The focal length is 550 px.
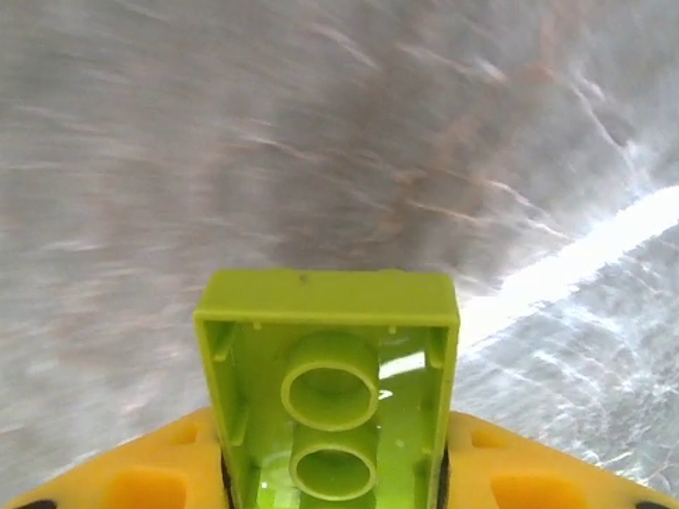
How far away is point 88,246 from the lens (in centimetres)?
12.8

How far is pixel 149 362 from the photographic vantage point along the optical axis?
139mm

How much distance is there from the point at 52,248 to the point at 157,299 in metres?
0.03

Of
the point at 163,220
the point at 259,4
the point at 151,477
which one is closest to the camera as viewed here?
the point at 151,477

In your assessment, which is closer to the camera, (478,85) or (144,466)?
(144,466)

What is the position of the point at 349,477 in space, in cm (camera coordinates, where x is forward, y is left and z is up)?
(8.4, -0.1, -3.4)

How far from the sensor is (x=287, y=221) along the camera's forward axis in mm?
118

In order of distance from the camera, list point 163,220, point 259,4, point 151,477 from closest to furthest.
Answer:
point 151,477 → point 259,4 → point 163,220

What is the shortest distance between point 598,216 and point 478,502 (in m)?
0.07

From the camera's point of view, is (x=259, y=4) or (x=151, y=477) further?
(x=259, y=4)

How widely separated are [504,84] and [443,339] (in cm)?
5.7

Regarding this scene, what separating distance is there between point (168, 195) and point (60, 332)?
5.0 centimetres

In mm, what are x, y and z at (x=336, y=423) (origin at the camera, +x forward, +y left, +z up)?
(75, 0, -23)

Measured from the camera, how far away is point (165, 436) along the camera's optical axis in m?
0.08

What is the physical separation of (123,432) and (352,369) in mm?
104

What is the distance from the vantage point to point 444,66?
4.00 inches

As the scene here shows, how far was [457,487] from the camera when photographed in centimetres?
6.8

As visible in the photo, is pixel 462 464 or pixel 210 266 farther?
pixel 210 266

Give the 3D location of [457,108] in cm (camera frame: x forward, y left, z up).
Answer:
(10.4, -2.3, 2.8)

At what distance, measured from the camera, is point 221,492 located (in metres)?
0.07

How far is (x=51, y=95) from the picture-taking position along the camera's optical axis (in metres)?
0.12

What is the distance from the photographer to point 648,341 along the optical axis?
118 millimetres

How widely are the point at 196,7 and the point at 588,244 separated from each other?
9.1 cm
